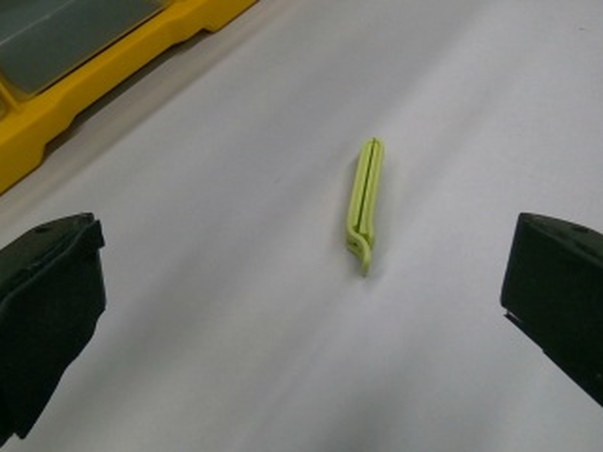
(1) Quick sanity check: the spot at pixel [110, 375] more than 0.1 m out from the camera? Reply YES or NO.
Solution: YES
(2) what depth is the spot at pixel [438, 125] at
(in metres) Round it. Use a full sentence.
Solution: The estimated depth of the spot at pixel [438, 125] from the camera is 0.21 m.
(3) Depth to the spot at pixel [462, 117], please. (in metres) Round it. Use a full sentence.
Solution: The spot at pixel [462, 117] sits 0.22 m from the camera.
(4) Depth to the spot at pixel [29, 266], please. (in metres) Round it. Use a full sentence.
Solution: The range from the camera to the spot at pixel [29, 266] is 0.07 m.
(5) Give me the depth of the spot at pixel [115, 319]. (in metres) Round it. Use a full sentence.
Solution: The depth at the spot at pixel [115, 319] is 0.16 m.
